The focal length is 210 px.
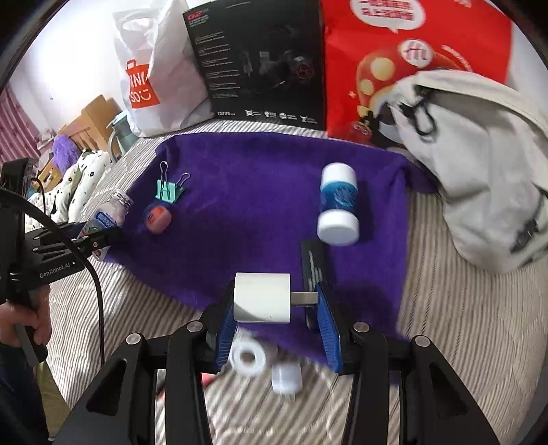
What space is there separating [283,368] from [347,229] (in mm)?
121

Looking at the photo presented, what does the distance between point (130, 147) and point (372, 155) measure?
0.519 meters

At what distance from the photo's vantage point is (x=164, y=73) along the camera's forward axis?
23.1 centimetres

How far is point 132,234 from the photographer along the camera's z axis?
23.5 centimetres

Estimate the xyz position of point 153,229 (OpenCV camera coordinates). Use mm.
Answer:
(-150, -5, 221)

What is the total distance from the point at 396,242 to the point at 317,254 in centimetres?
7.0

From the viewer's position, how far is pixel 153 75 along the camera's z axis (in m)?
0.222

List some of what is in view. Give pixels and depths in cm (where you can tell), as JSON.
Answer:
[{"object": "tube", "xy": [337, 204], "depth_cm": 17.4}, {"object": "grey backpack", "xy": [480, 164]}, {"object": "small white USB light", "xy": [288, 378], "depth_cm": 12.7}, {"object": "jar", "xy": [158, 217], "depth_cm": 22.1}, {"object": "white tape roll", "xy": [248, 358], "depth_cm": 13.2}, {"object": "white charger plug", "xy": [262, 298], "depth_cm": 9.9}]

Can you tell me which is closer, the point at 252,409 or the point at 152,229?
the point at 252,409

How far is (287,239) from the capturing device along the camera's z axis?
203 millimetres

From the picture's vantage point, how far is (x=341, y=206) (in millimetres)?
172

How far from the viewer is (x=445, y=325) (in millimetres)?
139

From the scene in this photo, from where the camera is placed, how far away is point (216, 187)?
25.3cm

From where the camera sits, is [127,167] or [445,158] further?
[127,167]

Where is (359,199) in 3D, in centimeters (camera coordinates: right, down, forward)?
(8.7, -3.6, 21.3)

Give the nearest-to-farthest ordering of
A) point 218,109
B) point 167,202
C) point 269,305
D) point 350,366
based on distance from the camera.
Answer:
point 350,366
point 269,305
point 167,202
point 218,109

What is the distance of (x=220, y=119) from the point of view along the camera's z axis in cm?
35.4

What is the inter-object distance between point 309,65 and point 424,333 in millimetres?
328
